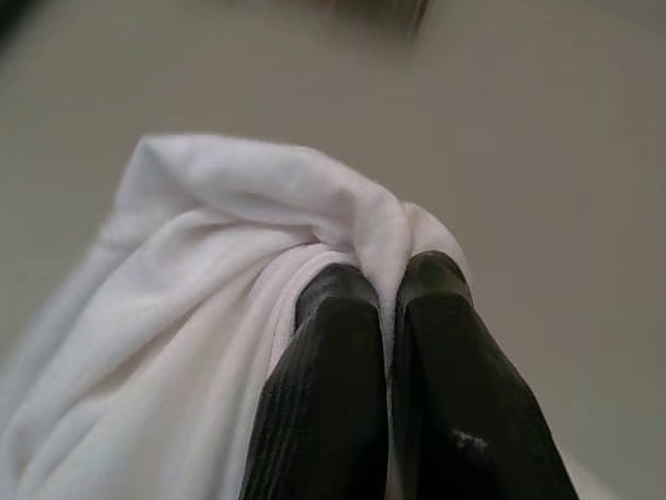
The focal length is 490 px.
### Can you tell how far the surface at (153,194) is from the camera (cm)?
Around 12.5 cm

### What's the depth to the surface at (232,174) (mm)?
Around 111 mm

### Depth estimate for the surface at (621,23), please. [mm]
Around 874 mm

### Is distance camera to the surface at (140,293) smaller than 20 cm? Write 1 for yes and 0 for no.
1

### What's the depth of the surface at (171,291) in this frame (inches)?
Around 4.4 in

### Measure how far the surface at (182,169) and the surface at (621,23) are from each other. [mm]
Around 1017 mm

